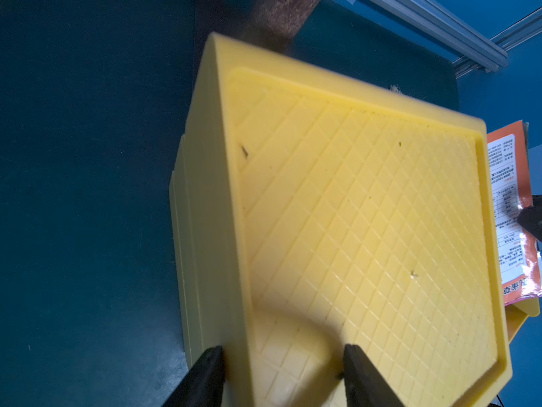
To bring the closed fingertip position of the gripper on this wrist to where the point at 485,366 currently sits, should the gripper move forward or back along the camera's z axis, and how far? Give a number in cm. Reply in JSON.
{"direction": "forward", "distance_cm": 4.0}

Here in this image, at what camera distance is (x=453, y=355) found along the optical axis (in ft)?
0.388

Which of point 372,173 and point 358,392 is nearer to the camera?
point 358,392

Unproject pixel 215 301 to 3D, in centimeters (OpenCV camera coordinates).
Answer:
(-2.2, 3.7, 9.2)

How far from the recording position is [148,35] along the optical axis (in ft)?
0.906

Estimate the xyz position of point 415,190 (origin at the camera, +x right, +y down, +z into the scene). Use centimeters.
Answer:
(7.5, -0.6, 11.3)

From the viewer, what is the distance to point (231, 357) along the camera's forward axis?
79 mm

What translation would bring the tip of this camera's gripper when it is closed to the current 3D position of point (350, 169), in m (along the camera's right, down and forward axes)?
(0.027, -0.066, 0.001)

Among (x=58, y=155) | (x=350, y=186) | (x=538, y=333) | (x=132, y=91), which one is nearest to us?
(x=350, y=186)

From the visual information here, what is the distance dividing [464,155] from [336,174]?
110 millimetres

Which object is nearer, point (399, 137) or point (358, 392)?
point (358, 392)

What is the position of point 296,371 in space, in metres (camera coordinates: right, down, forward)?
(0.009, 0.053, 0.076)

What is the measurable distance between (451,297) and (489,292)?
0.050 meters

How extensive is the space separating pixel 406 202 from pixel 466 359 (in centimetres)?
10.0

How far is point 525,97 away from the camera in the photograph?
51.1cm

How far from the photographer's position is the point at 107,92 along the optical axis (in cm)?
25.6

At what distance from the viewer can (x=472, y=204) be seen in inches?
5.49

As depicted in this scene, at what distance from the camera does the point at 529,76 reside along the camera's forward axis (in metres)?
0.505

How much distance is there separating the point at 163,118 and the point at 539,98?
0.798 meters

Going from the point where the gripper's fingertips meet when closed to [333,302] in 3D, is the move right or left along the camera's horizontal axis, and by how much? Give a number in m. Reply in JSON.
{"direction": "right", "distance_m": 0.017}

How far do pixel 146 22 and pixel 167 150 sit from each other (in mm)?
140

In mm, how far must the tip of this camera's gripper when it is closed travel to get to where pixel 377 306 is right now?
40

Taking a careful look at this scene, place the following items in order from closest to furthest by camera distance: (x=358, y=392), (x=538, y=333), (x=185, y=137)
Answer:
(x=358, y=392) < (x=185, y=137) < (x=538, y=333)

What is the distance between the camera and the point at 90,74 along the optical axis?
251 mm

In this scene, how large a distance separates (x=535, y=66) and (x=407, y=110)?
0.729 m

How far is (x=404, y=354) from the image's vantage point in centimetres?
10.1

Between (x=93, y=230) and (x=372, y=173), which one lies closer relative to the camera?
(x=372, y=173)
